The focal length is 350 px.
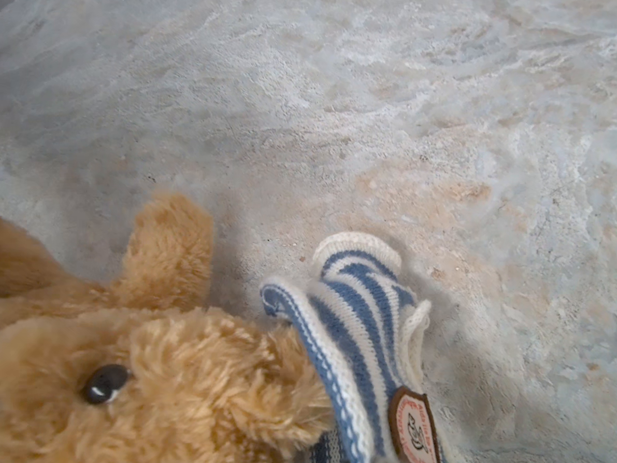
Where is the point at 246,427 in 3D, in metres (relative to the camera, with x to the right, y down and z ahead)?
(-0.019, 0.057, 0.106)

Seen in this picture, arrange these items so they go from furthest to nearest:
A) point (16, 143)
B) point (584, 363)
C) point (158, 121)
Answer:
point (16, 143) → point (158, 121) → point (584, 363)

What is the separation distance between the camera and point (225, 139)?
0.304 m

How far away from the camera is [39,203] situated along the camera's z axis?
322mm

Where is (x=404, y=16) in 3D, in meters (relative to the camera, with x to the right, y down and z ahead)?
(0.087, -0.172, 0.321)

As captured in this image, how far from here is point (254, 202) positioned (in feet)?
0.872

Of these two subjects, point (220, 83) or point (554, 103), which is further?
point (220, 83)

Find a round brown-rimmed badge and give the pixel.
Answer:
(416, 439)

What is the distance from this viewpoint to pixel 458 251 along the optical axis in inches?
8.11

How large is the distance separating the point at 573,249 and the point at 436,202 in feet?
0.282

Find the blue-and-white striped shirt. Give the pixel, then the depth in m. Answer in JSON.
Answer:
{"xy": [361, 334], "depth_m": 0.110}

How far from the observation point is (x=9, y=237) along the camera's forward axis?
0.199m

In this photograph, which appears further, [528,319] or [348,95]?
[348,95]

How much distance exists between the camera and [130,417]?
0.108 meters

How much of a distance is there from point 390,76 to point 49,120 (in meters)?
0.309

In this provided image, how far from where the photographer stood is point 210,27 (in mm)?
381

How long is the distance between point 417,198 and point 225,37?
0.248 m

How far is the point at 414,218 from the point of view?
0.225 m

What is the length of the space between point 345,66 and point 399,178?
118 millimetres
